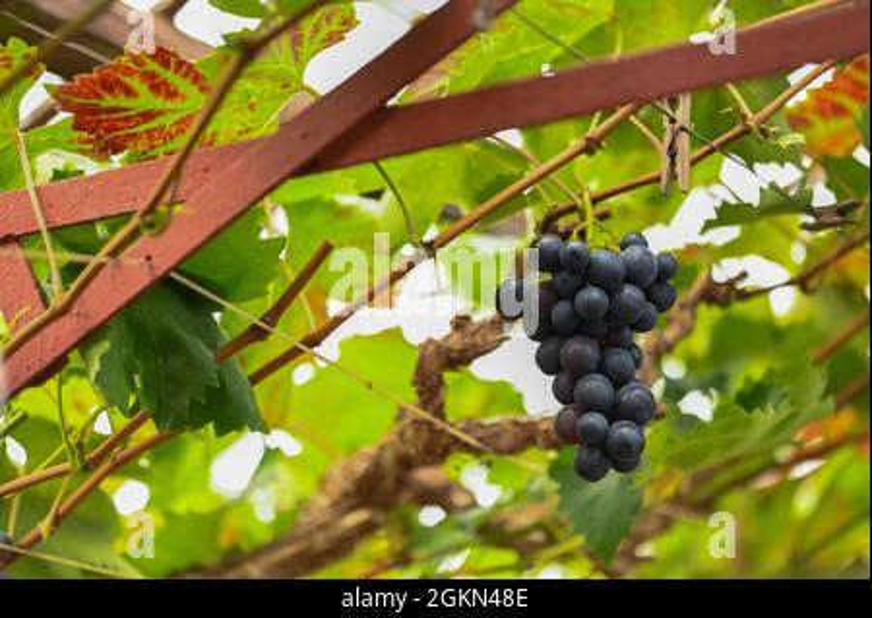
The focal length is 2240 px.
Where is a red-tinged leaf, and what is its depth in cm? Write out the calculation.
Position in the image: (136, 103)
Opposite edges: (62, 109), (208, 92)
Apparent span = √((208 - 62)² + (109 - 92)²) = 147 px
Actual span ≈ 8.2 cm
Depth = focal length × actual span / apparent span = 2240 × 8.2 / 147 = 125.0 cm
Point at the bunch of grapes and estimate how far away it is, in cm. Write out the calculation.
Position in the image: (595, 341)
Opposite edges: (582, 241), (605, 475)
Apparent span = √((605 - 582)² + (475 - 241)²) = 235 px
Actual span ≈ 12.6 cm
Depth = focal length × actual span / apparent span = 2240 × 12.6 / 235 = 120.1 cm
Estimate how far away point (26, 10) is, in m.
1.474
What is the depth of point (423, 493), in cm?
181.9
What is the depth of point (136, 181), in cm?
111.5
